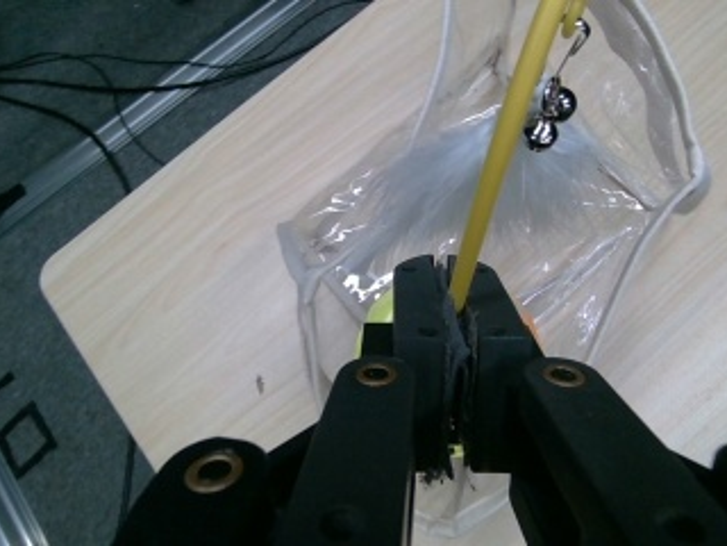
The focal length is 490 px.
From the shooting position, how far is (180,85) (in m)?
1.260

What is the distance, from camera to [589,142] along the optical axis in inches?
16.02

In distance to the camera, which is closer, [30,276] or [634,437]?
[634,437]

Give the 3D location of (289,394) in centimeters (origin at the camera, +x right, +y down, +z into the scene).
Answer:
(-6.0, 10.1, 41.3)

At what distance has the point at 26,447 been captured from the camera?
44.25 inches

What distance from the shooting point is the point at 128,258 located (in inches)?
18.21

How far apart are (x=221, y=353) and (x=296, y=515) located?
39.9 cm

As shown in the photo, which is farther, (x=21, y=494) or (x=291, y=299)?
(x=21, y=494)

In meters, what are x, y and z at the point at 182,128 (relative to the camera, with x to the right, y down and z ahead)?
(-0.438, -0.352, 1.234)

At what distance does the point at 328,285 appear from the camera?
0.425 metres

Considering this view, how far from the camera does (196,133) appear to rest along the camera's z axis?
1224 millimetres

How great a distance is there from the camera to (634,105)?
0.416 m

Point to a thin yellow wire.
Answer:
(496, 160)

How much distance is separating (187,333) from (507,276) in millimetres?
279

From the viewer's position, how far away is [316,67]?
0.474 metres

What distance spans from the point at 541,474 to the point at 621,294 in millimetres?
362

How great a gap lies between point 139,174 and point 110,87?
26.1cm

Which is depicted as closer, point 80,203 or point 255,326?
point 255,326
